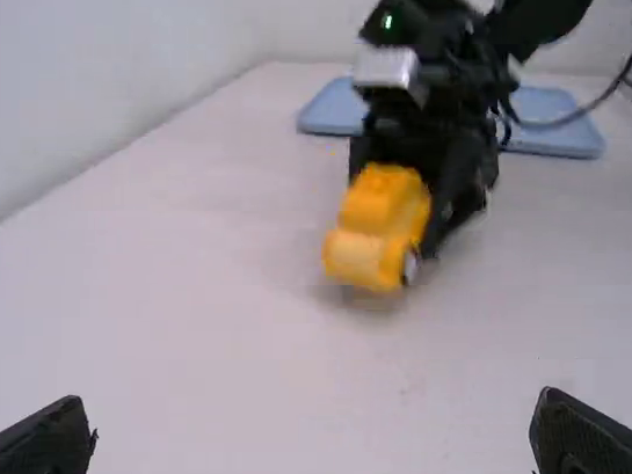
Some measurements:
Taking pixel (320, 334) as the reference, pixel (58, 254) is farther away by 8 centimeters.
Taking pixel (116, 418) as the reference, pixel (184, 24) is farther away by 47 centimeters.
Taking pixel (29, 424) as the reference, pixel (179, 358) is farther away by 20 centimeters.
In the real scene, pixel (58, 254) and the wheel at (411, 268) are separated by 29 centimeters, point to point.
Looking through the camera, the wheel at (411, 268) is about 29 centimeters away.
